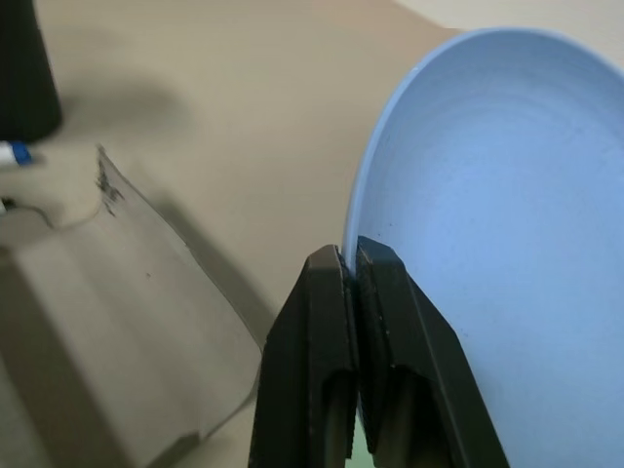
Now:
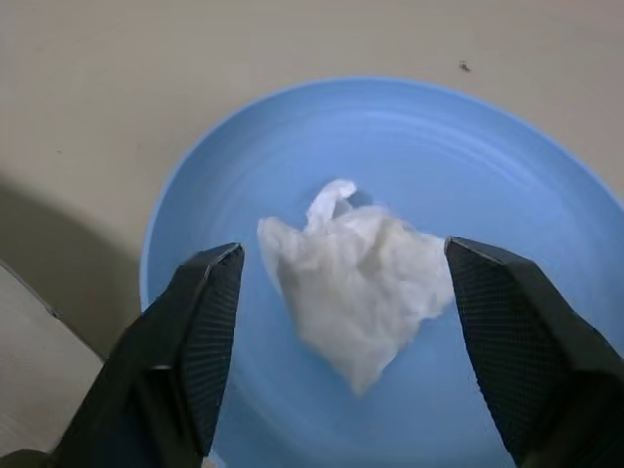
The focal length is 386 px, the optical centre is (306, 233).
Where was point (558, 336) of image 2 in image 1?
on the gripper
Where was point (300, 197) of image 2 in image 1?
hidden
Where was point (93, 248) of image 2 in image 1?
[249, 297]
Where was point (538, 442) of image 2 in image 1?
on the gripper
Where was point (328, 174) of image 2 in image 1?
hidden
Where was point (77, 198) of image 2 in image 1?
[242, 256]
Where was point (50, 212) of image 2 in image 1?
[224, 261]
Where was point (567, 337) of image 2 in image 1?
on the gripper
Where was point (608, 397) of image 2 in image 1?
on the gripper
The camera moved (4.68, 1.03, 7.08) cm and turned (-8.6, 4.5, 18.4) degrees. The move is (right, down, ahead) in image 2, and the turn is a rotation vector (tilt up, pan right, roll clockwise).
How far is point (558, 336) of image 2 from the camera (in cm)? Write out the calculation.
Same point in image 1: it moves with the camera, so can't triangulate
Estimated depth ≈ 6.1 cm
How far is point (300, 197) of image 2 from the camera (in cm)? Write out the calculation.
Same point in image 1: hidden, so can't triangulate
Estimated depth ≈ 17.8 cm
